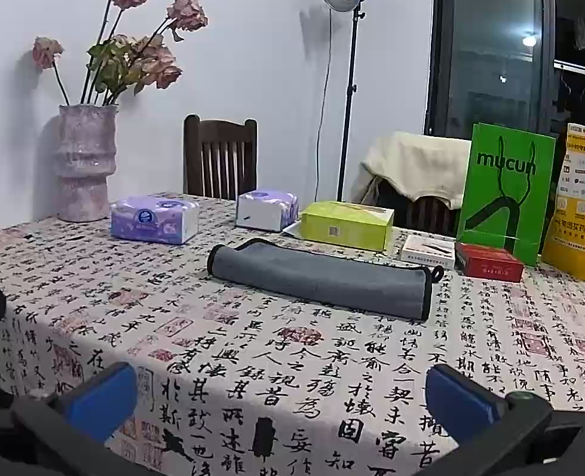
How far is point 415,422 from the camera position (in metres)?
0.32

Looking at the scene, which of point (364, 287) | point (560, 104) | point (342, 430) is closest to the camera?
point (342, 430)

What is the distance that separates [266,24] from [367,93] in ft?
2.49

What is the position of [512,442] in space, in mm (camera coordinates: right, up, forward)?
(40, -37, 67)

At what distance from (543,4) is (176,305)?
8.012 feet

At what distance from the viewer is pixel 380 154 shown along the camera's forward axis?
170.8 cm

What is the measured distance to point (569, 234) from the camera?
782mm

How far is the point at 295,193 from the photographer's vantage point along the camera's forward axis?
2126mm

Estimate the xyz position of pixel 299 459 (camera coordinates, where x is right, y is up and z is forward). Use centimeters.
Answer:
(0.6, -17.6, 32.3)

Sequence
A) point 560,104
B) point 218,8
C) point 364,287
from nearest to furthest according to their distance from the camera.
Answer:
1. point 364,287
2. point 218,8
3. point 560,104

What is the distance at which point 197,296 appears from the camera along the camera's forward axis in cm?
53.1

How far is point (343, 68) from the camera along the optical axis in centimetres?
208.0

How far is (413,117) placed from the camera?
2201 millimetres

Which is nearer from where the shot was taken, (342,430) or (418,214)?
(342,430)

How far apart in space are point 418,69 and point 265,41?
2.933 feet

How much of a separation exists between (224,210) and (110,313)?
2.021ft

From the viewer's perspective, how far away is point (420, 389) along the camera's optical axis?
362mm

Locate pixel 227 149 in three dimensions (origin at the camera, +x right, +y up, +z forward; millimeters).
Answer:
(-224, 308, 1520)

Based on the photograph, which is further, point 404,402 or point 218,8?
point 218,8

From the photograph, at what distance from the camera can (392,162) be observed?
1697mm

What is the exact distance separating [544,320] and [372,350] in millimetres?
289

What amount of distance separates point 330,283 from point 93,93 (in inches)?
26.14

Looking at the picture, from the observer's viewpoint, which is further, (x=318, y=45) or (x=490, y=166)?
(x=318, y=45)
